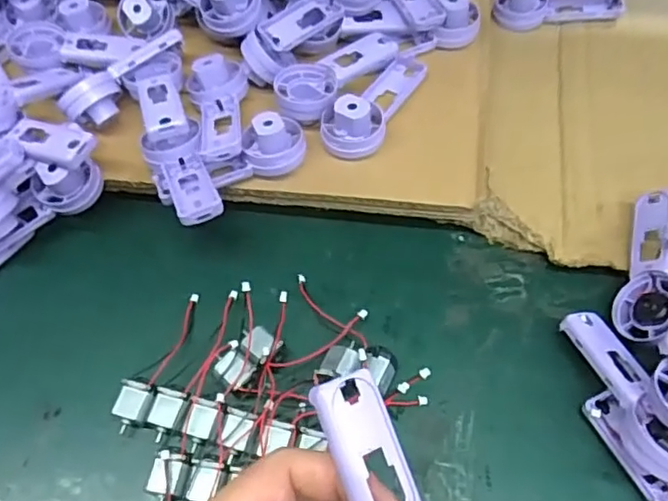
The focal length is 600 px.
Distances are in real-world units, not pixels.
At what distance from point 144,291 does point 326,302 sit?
0.363 feet

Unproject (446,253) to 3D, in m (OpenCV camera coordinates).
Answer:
(0.070, 0.002, 0.370)

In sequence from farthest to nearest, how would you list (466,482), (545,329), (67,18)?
(67,18)
(545,329)
(466,482)

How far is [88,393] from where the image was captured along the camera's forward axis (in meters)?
0.33

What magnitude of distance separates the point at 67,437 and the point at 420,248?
0.23 metres

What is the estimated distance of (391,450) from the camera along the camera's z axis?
0.21m

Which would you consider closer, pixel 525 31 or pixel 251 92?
pixel 251 92

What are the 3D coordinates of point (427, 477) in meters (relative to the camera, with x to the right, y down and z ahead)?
(0.048, 0.116, 0.304)

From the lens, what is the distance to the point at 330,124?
14.57 inches

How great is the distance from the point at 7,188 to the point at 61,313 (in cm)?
7.9

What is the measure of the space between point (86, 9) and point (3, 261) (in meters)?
0.19

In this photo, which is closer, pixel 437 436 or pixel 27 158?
pixel 437 436

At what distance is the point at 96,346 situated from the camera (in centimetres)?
34.2

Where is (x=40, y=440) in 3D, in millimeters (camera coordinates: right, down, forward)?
(-157, 101, 318)

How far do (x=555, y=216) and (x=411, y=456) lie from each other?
0.558 ft

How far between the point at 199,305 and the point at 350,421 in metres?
0.17

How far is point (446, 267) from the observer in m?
0.36

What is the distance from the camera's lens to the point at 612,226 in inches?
14.19

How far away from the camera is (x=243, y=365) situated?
322 millimetres

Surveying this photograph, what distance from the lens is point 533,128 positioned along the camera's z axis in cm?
40.0

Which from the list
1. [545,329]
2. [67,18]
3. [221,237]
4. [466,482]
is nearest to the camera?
[466,482]

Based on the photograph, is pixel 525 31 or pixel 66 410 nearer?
pixel 66 410

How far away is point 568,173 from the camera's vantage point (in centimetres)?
38.4
